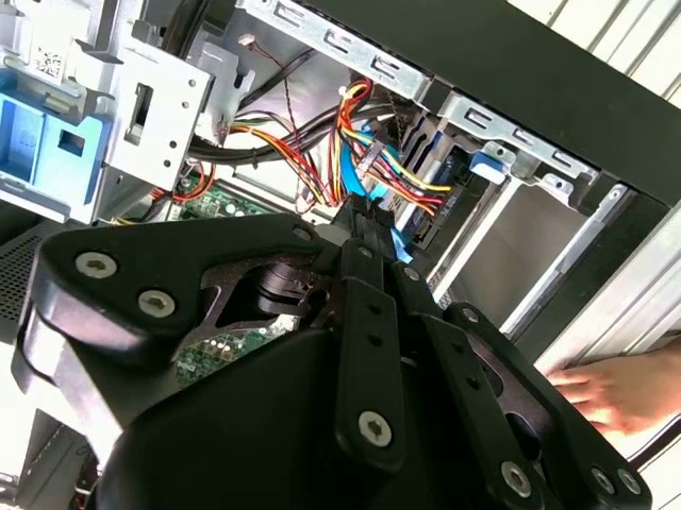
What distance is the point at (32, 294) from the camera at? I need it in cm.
approximately 6.8 centimetres
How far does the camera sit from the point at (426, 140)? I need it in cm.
approximately 26.5 centimetres
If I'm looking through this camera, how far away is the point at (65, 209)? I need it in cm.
approximately 21.4 centimetres
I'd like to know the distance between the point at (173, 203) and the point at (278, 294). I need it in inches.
approximately 11.5 inches
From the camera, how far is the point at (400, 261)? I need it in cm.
approximately 13.7 centimetres
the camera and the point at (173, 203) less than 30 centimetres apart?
nope
